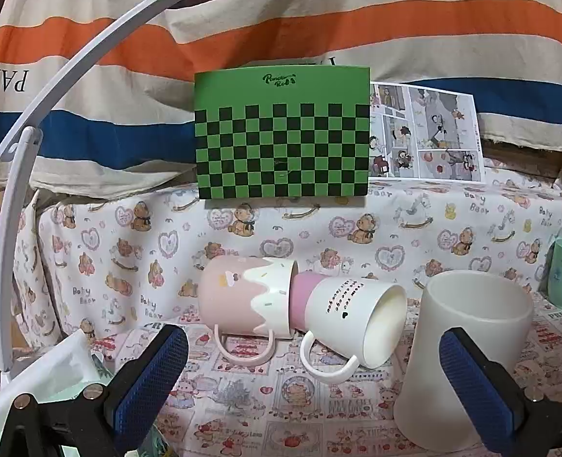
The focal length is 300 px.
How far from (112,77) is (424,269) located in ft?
1.478

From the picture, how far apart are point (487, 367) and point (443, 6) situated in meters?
0.521

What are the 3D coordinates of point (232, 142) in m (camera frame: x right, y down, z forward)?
(-0.048, -0.084, 0.283)

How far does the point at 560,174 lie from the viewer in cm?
36.2

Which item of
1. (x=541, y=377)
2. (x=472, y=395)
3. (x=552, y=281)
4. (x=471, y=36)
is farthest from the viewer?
(x=471, y=36)

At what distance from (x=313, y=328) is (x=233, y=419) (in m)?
0.111

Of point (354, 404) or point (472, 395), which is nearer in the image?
point (472, 395)

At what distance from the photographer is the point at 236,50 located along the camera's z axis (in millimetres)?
322

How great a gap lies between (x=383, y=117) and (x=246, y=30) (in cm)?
22.8

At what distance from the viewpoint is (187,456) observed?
155 millimetres

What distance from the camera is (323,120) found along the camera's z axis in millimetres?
271

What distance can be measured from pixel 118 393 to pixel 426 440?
189mm

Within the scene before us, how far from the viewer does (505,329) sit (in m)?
0.116

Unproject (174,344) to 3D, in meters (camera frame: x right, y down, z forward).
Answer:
(-0.038, 0.040, 0.095)

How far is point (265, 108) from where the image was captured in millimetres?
270

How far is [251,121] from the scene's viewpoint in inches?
10.83

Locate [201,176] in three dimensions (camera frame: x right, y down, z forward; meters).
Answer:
(-0.081, -0.053, 0.295)

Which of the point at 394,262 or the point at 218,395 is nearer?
the point at 218,395

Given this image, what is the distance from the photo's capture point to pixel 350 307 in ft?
0.762

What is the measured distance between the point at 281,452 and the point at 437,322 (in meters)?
0.135

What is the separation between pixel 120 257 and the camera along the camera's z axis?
35.1cm

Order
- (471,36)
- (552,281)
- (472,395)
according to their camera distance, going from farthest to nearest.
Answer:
(471,36) → (552,281) → (472,395)

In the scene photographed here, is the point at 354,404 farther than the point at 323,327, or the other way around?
the point at 323,327
